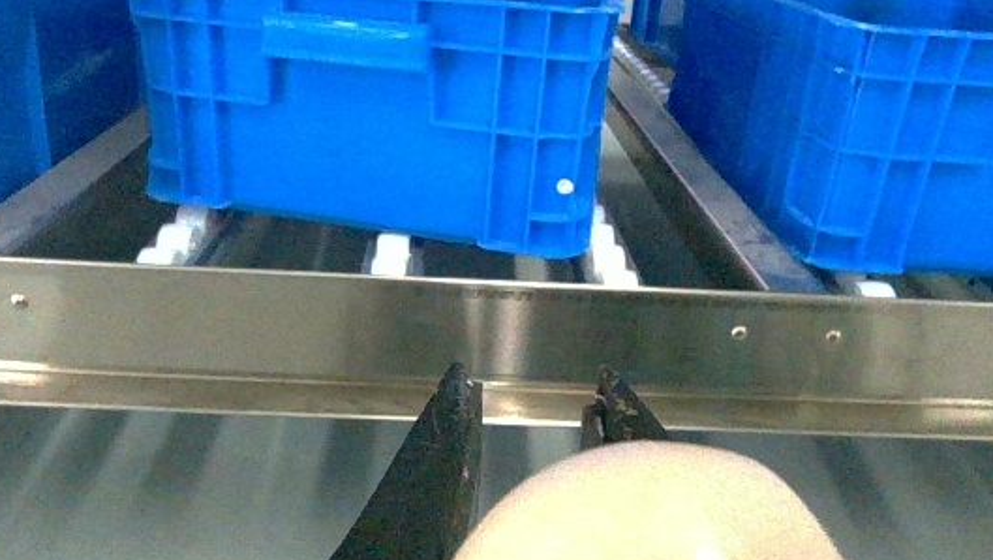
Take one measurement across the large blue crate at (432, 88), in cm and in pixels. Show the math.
Physical size ≈ 29.1 cm
Endpoints: (144, 49), (601, 111)
Size in pixels = √((601 − 144)² + (111 − 49)²) = 461 px
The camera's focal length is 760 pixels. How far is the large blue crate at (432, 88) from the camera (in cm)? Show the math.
Distance from the camera = focal length × physical size ÷ size in pixels = 760 × 29.1 ÷ 461 = 48.0 cm
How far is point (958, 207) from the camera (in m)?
0.48
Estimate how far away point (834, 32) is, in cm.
46.5
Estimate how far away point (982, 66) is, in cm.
43.9
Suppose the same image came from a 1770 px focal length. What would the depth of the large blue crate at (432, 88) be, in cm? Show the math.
Distance from the camera = focal length × physical size ÷ size in pixels = 1770 × 29.1 ÷ 461 = 111.7 cm
